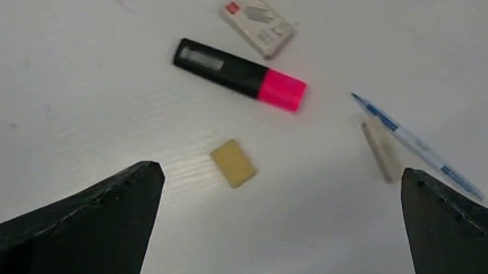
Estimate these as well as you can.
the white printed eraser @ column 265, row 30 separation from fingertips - 22.0 centimetres
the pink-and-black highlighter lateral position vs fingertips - left 3.2 centimetres
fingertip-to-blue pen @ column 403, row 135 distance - 23.5 centimetres
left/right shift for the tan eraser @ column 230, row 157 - left 4.5 centimetres
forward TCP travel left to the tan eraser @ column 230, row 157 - 11.2 centimetres
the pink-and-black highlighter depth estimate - 34.3 centimetres
